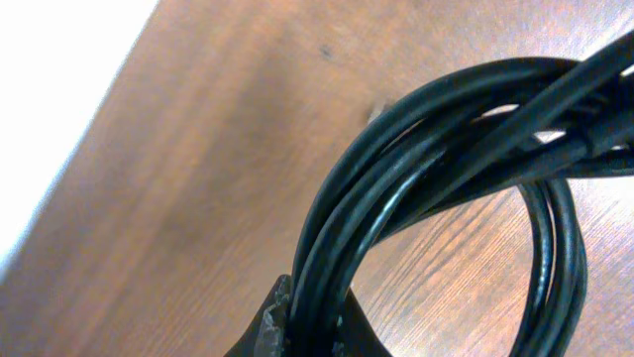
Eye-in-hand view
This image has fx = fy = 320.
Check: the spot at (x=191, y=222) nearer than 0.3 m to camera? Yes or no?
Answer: no
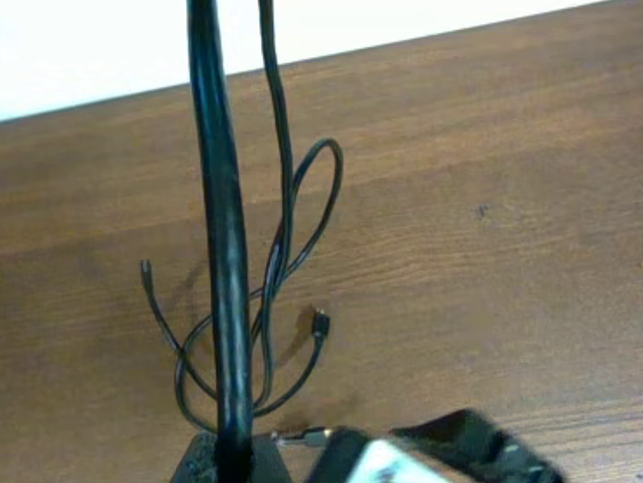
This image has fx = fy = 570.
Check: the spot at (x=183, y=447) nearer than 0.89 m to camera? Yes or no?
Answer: yes
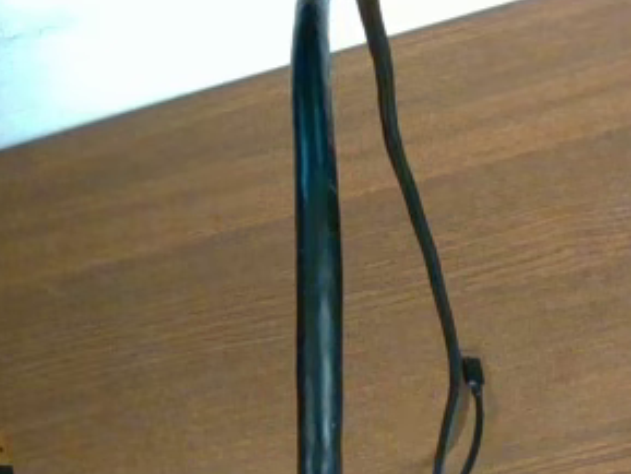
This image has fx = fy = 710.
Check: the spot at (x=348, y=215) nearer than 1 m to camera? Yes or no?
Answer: yes
